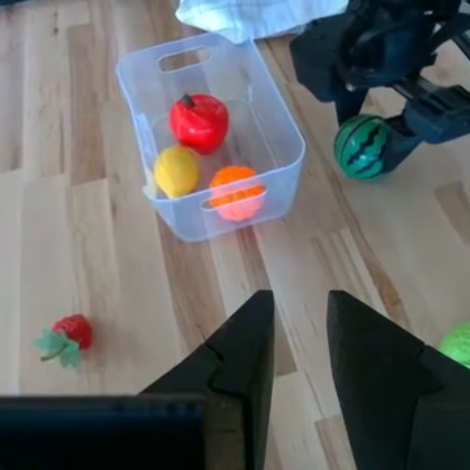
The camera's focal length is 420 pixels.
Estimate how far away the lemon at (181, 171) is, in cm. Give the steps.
Physical size ≈ 3.9 cm
Opposite edges: (154, 171), (197, 171)
Apparent size = 197 − 154 = 43 px
Distance = focal length × physical size / apparent size = 420 × 3.9 / 43 = 38.1 cm
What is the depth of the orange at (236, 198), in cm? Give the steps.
Physical size ≈ 5.1 cm
Opposite edges: (235, 221), (239, 166)
Apparent size = √((239 − 235)² + (221 − 166)²) = 55 px
Distance = focal length × physical size / apparent size = 420 × 5.1 / 55 = 38.9 cm
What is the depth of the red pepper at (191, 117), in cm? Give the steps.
Physical size ≈ 5.8 cm
Opposite edges: (172, 108), (225, 134)
Apparent size = √((225 − 172)² + (134 − 108)²) = 59 px
Distance = focal length × physical size / apparent size = 420 × 5.8 / 59 = 41.3 cm
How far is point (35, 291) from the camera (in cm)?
38.6
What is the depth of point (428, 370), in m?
0.066
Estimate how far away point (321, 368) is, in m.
0.340
